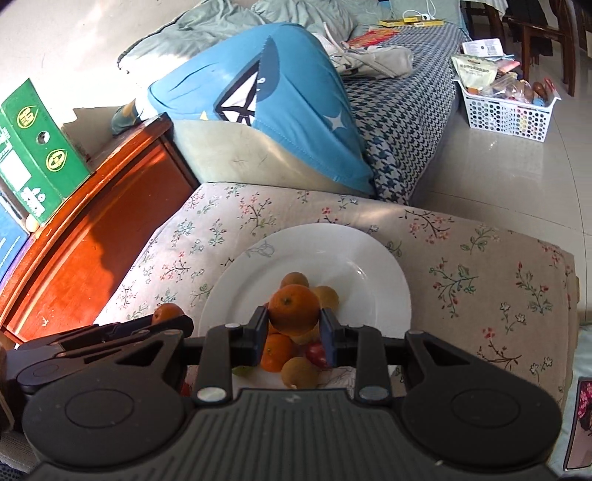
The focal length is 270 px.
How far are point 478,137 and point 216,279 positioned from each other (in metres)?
1.100

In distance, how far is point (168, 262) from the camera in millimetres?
389

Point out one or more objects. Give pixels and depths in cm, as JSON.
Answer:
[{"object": "orange", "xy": [293, 308], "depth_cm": 13.2}]

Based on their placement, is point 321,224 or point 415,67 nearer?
point 321,224

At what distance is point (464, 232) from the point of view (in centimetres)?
23.6

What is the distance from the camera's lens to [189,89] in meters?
0.322

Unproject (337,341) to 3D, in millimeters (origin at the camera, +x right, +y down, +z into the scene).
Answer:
(17, 34, 95)

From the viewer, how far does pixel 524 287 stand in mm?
178

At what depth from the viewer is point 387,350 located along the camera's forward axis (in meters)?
0.085

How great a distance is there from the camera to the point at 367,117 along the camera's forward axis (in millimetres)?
379

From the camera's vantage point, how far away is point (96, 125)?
23.20 inches

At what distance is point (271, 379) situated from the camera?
21.8cm

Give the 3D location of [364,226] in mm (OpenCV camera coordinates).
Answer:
(77, -23, 287)

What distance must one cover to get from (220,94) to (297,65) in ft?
0.390

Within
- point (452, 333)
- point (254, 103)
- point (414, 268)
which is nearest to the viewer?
point (452, 333)

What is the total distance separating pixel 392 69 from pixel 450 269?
452 millimetres

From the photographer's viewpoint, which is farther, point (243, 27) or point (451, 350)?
point (243, 27)

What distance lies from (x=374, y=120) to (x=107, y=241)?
0.476m
